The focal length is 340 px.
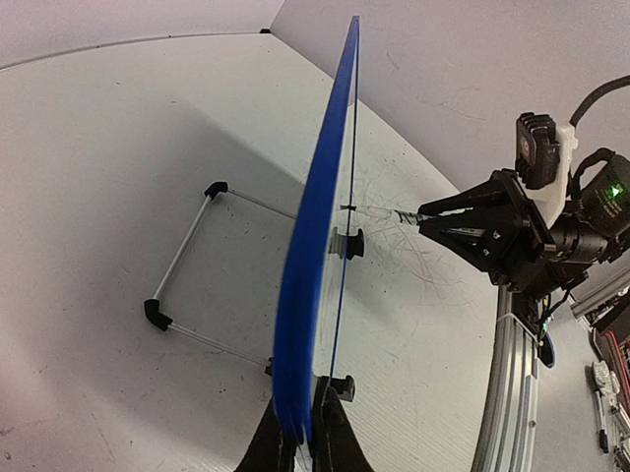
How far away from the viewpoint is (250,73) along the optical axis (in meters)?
0.519

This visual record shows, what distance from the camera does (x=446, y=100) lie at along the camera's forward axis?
2.043ft

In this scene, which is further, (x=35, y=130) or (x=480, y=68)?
(x=480, y=68)

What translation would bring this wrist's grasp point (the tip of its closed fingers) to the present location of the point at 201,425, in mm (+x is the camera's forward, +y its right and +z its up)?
(98, -71, -80)

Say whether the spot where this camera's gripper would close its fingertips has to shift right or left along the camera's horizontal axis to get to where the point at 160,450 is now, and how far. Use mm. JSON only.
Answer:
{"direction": "left", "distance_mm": 94}

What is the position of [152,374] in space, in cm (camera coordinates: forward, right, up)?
(19.7, -10.5, -9.8)

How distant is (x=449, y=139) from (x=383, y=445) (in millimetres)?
608

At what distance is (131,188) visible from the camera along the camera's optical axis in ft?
0.905

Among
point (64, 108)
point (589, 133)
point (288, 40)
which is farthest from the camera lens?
point (288, 40)

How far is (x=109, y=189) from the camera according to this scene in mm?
263

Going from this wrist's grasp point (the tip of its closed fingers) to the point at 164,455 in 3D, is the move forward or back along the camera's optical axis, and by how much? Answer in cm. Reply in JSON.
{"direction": "forward", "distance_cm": 7.4}

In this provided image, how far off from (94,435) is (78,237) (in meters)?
0.149

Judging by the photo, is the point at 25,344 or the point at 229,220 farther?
the point at 229,220

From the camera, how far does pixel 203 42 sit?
517 millimetres

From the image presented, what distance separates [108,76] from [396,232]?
0.435 metres

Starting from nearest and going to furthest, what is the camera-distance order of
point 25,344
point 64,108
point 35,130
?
point 25,344 < point 35,130 < point 64,108

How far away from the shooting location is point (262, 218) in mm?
335

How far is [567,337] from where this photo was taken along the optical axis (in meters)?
0.555

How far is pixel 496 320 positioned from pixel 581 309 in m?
0.442

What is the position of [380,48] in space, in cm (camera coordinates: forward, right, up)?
(63.9, 15.8, 39.0)

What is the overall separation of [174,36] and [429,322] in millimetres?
626

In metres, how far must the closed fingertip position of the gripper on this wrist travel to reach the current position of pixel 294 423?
0.038

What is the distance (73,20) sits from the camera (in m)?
0.323

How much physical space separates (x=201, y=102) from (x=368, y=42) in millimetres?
438

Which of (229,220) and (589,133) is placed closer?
(229,220)

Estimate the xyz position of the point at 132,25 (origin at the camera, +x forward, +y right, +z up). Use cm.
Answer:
(41.9, -28.0, 32.9)

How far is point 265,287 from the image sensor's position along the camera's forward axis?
28.8cm
